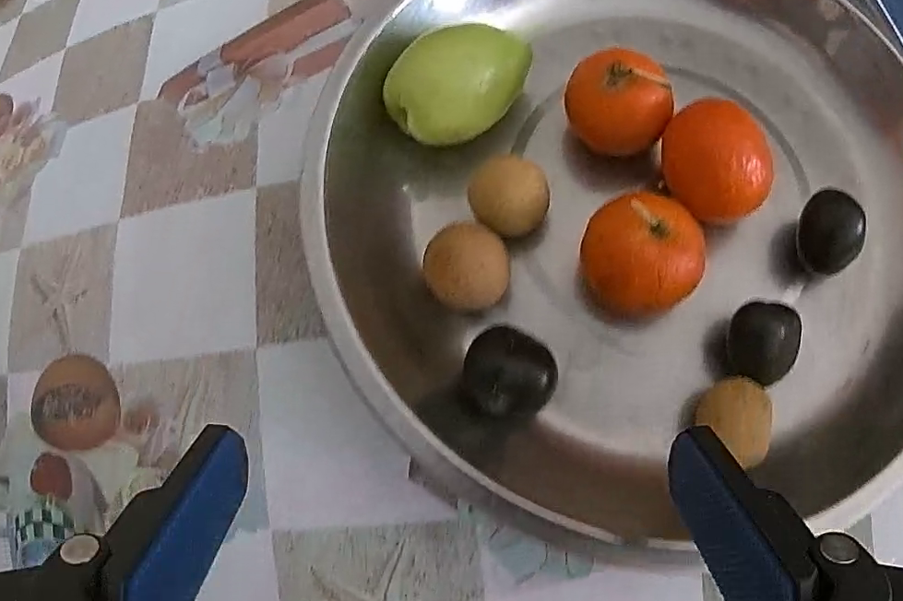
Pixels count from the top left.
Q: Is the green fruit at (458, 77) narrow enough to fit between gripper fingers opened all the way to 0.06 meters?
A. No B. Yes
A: B
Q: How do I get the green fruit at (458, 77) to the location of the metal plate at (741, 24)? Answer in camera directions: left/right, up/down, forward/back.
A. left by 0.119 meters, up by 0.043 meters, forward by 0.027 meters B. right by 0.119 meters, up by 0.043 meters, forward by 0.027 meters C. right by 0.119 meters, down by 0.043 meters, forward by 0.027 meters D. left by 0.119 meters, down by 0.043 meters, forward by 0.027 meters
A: B
